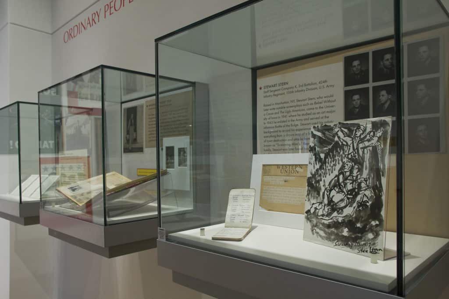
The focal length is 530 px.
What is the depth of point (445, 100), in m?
1.527
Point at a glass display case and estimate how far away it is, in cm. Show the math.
Pixel: (105, 160)
Endpoints: (103, 254), (105, 67)
Apparent span = √((105 - 103)² + (254 - 67)²) = 187 px
True span ≈ 77.1 cm
Depth = focal length × true span / apparent span = 530 × 77.1 / 187 = 218.5 cm
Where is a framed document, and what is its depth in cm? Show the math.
Pixel: (278, 189)
Endpoints: (279, 153), (280, 225)
Apparent span = √((280 - 279)² + (225 - 153)²) = 72 px
True span ≈ 24.1 cm
Depth = focal length × true span / apparent span = 530 × 24.1 / 72 = 177.4 cm
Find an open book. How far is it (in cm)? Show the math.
Pixel: (96, 186)
Endpoints: (60, 193), (166, 172)
Apparent span = √((166 - 60)² + (193 - 172)²) = 108 px
True span ≈ 43.3 cm
Depth = focal length × true span / apparent span = 530 × 43.3 / 108 = 212.5 cm
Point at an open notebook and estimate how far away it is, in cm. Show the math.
Pixel: (238, 215)
Endpoints: (229, 240), (247, 189)
Apparent span = √((247 - 229)² + (240 - 189)²) = 54 px
True span ≈ 18.3 cm
Depth = focal length × true span / apparent span = 530 × 18.3 / 54 = 179.6 cm
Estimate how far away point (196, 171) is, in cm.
189.4
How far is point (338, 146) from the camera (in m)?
1.518
